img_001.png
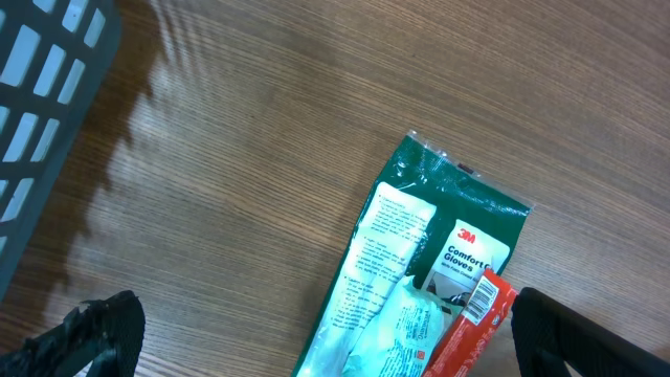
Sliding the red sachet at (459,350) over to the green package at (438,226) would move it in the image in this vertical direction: up.
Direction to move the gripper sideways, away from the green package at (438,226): left.
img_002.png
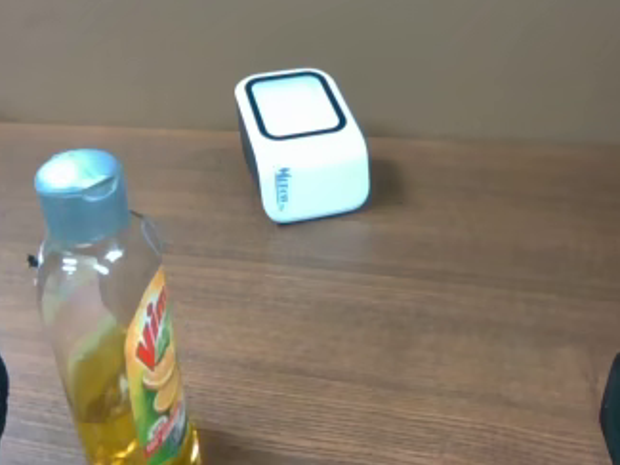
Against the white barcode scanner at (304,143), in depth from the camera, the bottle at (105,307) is closer.
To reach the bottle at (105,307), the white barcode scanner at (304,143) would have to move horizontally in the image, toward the left.
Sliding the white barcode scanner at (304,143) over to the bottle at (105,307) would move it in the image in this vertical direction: down.
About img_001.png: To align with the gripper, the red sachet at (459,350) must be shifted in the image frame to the left.
